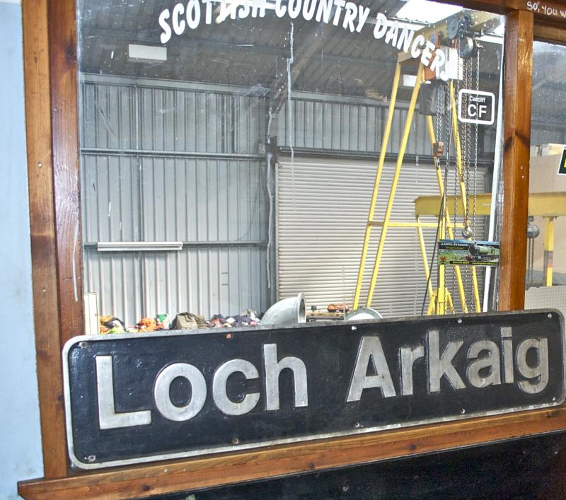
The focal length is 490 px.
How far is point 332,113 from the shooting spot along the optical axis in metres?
1.79

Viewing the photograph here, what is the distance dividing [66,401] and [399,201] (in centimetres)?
140

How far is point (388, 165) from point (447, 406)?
86 centimetres

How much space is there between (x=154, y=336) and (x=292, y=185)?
40.6 inches

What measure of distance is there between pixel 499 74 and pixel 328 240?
0.81 metres

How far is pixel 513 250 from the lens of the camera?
1.49 meters

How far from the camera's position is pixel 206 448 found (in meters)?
1.14

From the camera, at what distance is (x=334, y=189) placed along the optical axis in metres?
1.97

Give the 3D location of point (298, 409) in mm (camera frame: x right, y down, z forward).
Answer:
(40, 398, 1222)

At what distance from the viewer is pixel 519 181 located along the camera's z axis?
148 cm

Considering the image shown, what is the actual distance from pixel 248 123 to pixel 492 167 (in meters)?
0.83

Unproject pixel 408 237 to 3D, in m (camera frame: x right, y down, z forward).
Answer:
(0.50, -0.05, 1.97)

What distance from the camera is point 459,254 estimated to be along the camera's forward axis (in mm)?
1495

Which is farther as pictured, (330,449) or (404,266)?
(404,266)

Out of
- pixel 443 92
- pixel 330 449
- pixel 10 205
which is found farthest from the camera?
pixel 443 92

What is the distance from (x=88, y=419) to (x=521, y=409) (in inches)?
47.6

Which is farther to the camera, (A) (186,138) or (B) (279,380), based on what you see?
(A) (186,138)

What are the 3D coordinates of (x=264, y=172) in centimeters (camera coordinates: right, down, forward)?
(-7, -30, 186)

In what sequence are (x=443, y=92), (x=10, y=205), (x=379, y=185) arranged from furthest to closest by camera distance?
(x=379, y=185) → (x=443, y=92) → (x=10, y=205)

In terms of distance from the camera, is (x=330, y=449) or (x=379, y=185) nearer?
(x=330, y=449)

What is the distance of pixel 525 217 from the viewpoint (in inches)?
59.2

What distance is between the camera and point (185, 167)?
178 centimetres

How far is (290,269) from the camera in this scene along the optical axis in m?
1.82
